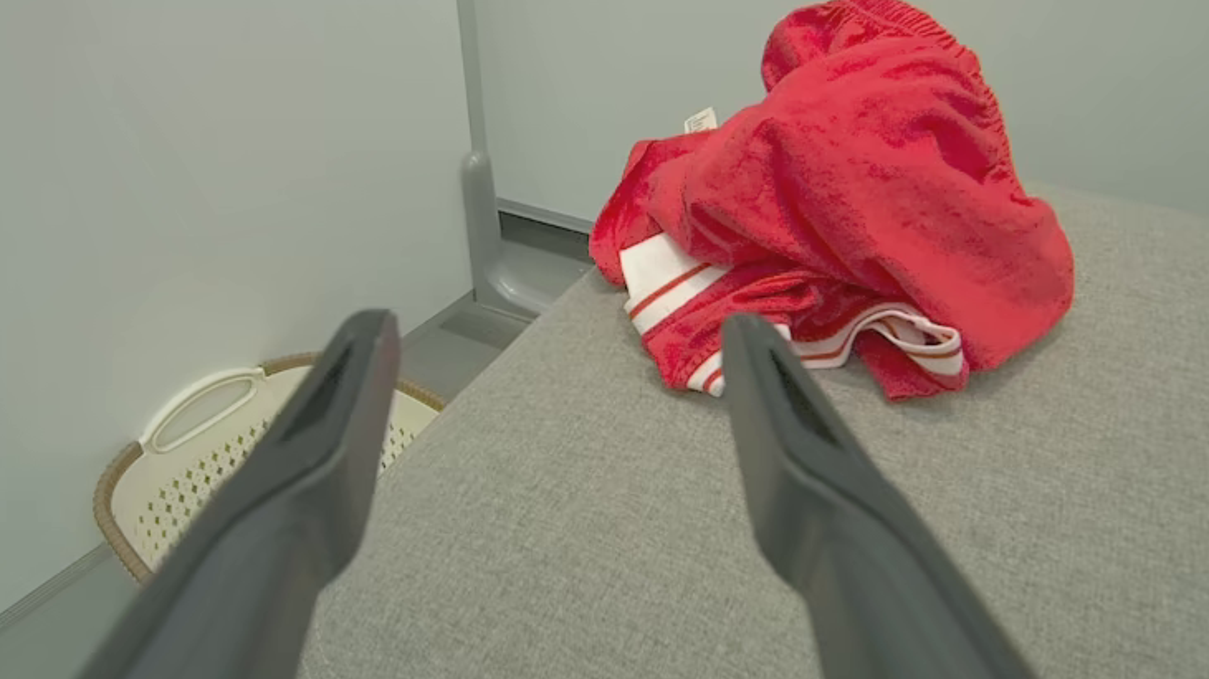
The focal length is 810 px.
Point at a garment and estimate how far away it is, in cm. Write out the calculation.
Position in the image: (834, 217)
Endpoints: (755, 106), (922, 395)
Apparent size = sqrt((922 - 755)**2 + (395 - 106)**2) = 334 px
Physical size ~ 13.5 cm
Distance = focal length * physical size / apparent size = 810 * 13.5 / 334 = 32.7 cm
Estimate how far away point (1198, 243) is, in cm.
42.6
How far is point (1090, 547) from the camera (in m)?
0.27
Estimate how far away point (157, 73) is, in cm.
56.2
